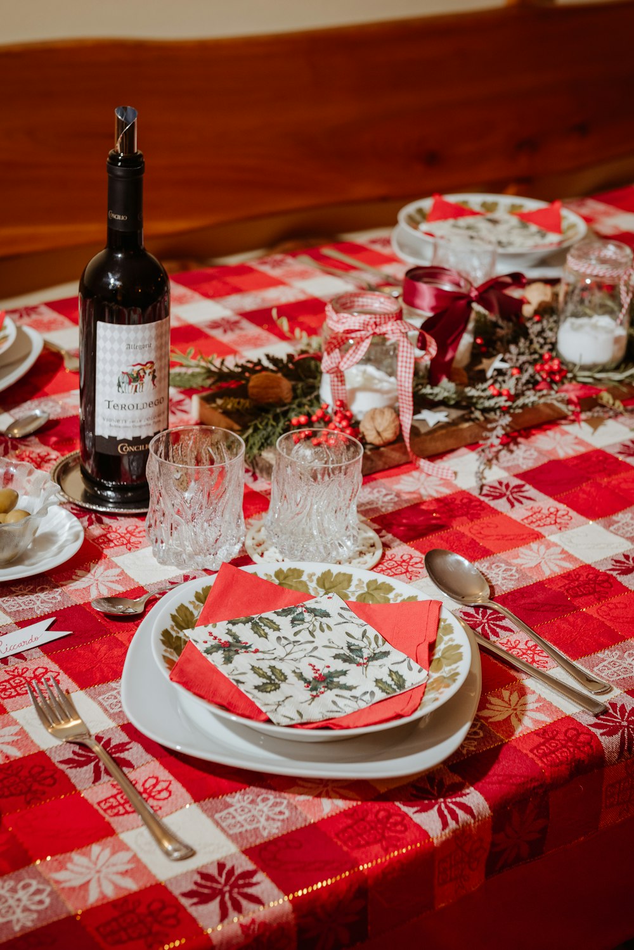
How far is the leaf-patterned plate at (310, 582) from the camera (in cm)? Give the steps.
Edges: (152, 651), (471, 651)
Real size across the view ≈ 24.9 cm
Size in the image = 471 − 152 = 319 px
Focal length ≈ 960 px
Distance from the camera = focal length × real size ÷ size in the image = 960 × 24.9 ÷ 319 = 74.9 cm
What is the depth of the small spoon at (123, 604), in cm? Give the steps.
Edges: (91, 602), (155, 595)
Real size across the view ≈ 5.6 cm
Size in the image = √((155 − 91)² + (602 − 595)²) = 64 px
Distance from the camera = focal length × real size ÷ size in the image = 960 × 5.6 ÷ 64 = 84.0 cm
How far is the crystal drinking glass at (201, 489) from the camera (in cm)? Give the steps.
Edges: (195, 426), (195, 569)
Real size across the view ≈ 13.4 cm
Size in the image = 569 − 426 = 143 px
Distance from the camera = focal length × real size ÷ size in the image = 960 × 13.4 ÷ 143 = 90.0 cm
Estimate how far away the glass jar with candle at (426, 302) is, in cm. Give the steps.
Edges: (453, 270), (453, 367)
Real size across the view ≈ 12.5 cm
Size in the image = 367 − 270 = 97 px
Distance from the camera = focal length × real size ÷ size in the image = 960 × 12.5 ÷ 97 = 123.7 cm
